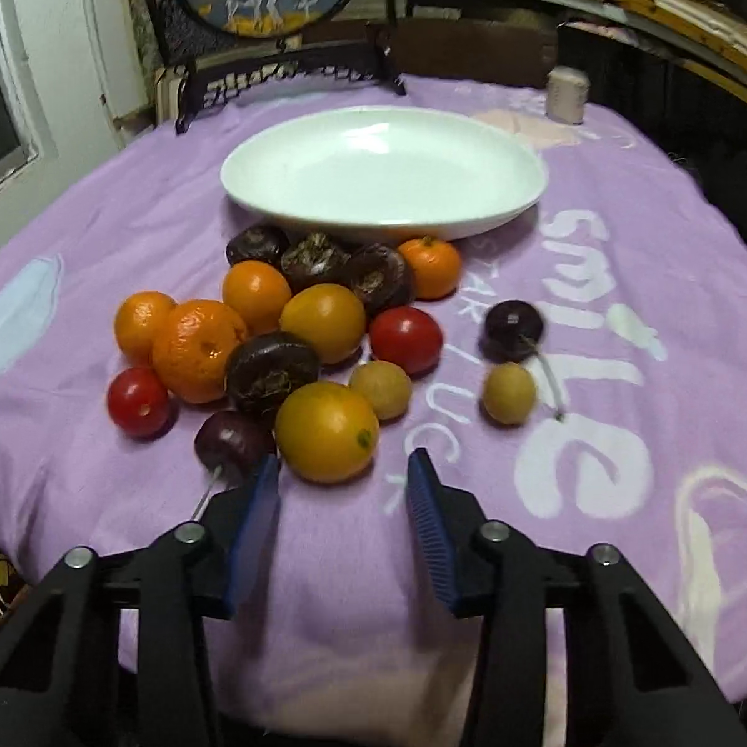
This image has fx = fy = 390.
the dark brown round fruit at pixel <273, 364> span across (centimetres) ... 3.6
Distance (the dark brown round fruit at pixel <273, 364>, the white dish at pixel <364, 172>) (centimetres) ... 23.1
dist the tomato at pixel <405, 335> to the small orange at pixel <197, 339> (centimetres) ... 8.7
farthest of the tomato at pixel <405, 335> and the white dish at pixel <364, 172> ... white dish
